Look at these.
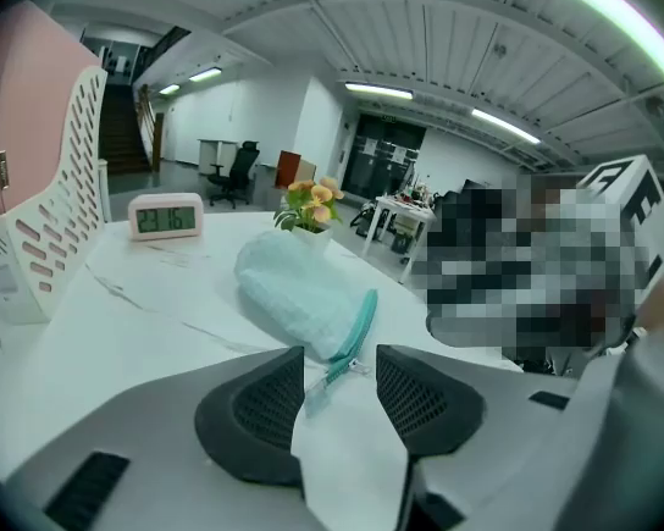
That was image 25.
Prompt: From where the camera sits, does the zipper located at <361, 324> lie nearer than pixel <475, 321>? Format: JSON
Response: {"answer": false}

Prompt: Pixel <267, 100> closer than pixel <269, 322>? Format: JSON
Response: {"answer": false}

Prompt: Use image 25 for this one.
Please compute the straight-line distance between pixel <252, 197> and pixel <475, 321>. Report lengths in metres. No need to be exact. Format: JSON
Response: {"answer_m": 3.4}

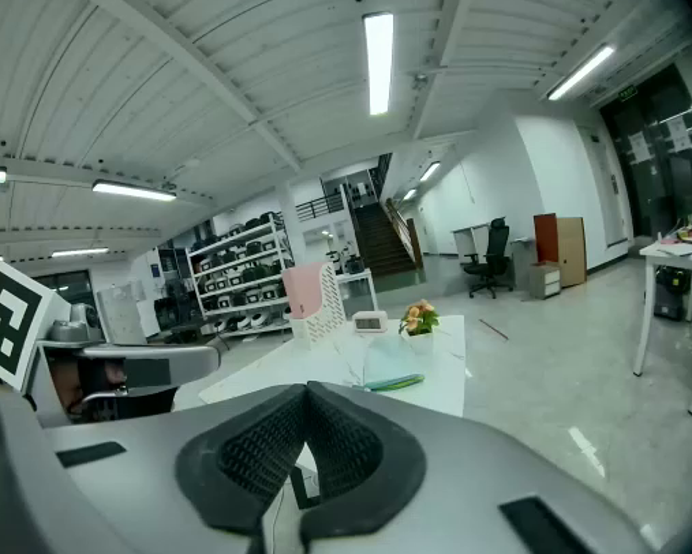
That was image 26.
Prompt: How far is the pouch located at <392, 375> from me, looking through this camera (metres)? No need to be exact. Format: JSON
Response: {"answer_m": 0.5}

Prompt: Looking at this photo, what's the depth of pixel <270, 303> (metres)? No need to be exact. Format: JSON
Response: {"answer_m": 3.1}

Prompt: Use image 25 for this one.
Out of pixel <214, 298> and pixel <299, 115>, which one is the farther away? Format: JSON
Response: {"answer": "pixel <299, 115>"}

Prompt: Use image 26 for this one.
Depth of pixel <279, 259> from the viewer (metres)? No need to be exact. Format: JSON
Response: {"answer_m": 3.2}

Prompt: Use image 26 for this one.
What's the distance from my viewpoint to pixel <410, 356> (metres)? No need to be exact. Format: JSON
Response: {"answer_m": 0.5}

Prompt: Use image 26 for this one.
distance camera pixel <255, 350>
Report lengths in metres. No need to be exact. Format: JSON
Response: {"answer_m": 2.7}

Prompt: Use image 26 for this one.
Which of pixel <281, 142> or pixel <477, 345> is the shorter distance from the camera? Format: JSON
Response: {"answer": "pixel <477, 345>"}

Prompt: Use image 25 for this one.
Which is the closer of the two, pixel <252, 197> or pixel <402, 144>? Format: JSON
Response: {"answer": "pixel <252, 197>"}

